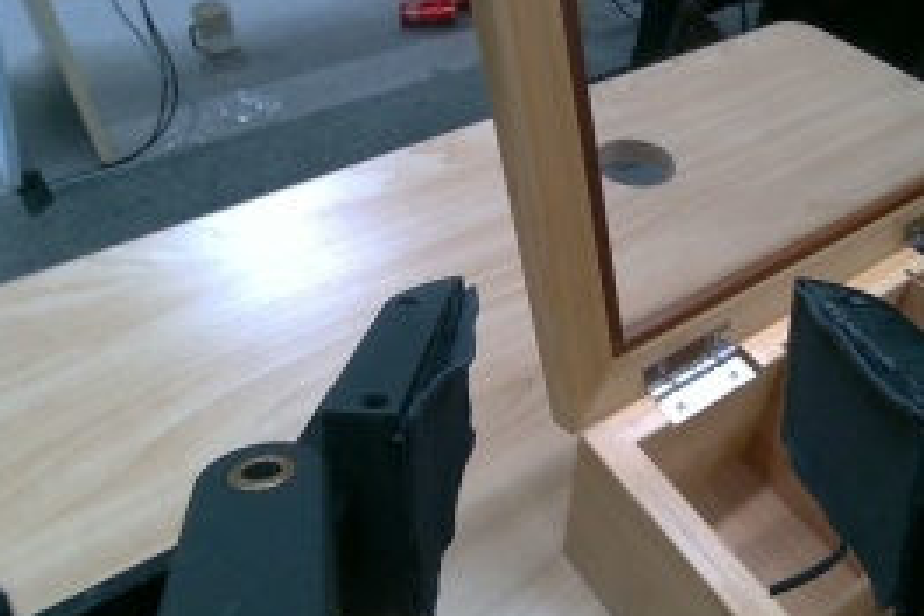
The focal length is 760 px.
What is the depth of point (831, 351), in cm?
9.0
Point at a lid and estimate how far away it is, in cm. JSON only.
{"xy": [663, 246], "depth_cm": 26.2}
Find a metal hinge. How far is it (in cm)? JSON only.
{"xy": [705, 372], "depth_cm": 24.7}
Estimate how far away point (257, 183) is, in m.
1.457
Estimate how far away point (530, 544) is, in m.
0.279
